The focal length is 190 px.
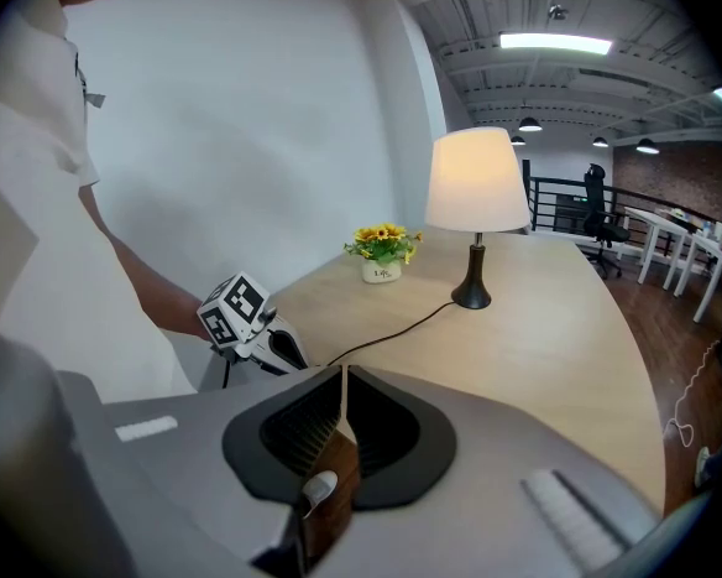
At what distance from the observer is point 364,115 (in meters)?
0.784

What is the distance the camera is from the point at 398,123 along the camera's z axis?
95.4 cm

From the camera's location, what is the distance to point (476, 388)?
251 millimetres

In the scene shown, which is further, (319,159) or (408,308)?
(319,159)

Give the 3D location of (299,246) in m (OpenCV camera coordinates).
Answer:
(-0.235, -0.161, 0.683)

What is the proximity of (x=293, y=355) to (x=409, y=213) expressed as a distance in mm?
1215

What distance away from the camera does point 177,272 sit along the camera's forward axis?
14.81 inches

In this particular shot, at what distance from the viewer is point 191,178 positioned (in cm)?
34.4

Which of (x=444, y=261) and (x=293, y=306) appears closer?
(x=293, y=306)

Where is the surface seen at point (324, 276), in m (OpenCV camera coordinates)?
(-0.136, -0.046, 0.684)

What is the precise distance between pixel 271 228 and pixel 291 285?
0.218 meters

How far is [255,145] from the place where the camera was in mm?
453

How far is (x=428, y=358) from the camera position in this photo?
0.321 m

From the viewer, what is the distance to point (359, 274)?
2.162 ft

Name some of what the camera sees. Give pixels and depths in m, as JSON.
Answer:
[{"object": "shade", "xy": [476, 182], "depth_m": 0.257}]

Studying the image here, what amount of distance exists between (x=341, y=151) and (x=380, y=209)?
407 mm

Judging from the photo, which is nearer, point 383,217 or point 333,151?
point 333,151

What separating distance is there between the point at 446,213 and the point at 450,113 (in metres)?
3.769
